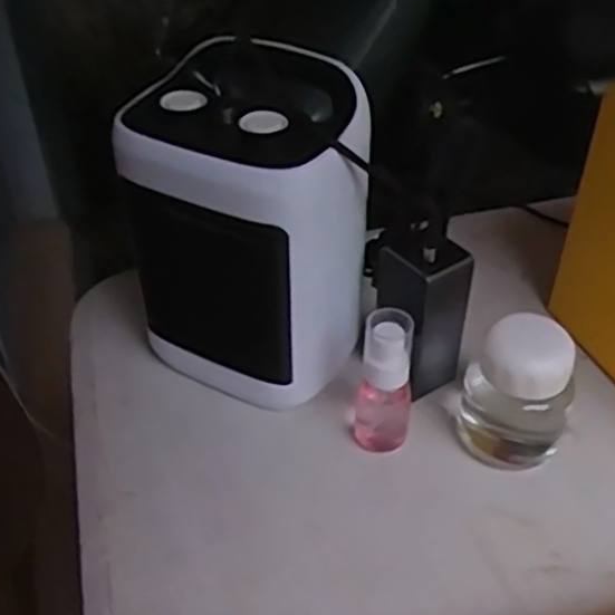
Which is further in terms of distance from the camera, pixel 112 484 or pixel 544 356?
pixel 112 484

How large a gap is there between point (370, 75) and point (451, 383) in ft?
2.708

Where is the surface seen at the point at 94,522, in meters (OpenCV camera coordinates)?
(-0.148, 0.150, 0.529)

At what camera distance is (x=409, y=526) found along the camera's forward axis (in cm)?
52.8

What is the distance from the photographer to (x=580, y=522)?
52.1 cm

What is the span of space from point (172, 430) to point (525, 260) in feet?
1.331

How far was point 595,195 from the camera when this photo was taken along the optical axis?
0.608 meters

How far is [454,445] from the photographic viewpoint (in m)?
0.589

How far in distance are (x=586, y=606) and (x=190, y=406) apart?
1.065 feet

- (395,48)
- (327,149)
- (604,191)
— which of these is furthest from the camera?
(395,48)

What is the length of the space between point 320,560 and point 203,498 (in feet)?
0.327

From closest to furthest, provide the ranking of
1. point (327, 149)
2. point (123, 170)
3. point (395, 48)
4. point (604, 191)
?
point (327, 149) → point (123, 170) → point (604, 191) → point (395, 48)

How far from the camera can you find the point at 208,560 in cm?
51.1

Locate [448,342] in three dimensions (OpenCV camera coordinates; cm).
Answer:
(11.1, 2.7, 59.7)

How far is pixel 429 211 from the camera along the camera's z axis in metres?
0.521

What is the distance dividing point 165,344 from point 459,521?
10.66 inches

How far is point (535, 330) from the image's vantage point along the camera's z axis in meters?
0.512

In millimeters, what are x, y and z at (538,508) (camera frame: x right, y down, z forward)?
(163, 142, 536)

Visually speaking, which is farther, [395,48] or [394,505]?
[395,48]

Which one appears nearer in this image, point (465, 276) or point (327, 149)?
point (327, 149)

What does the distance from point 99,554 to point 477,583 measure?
0.249 metres

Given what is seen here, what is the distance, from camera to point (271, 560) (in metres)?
0.509

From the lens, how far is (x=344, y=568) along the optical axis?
50.3cm
